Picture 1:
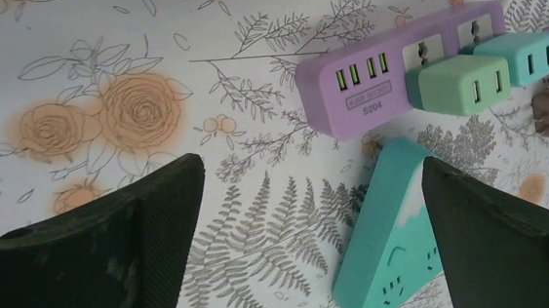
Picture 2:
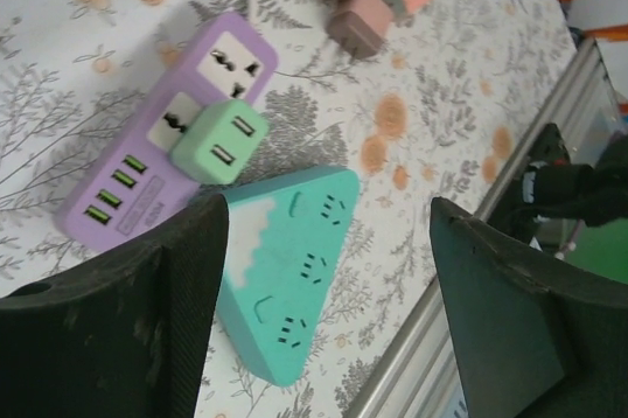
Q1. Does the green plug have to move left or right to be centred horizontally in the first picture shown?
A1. left

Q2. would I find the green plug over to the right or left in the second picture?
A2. left

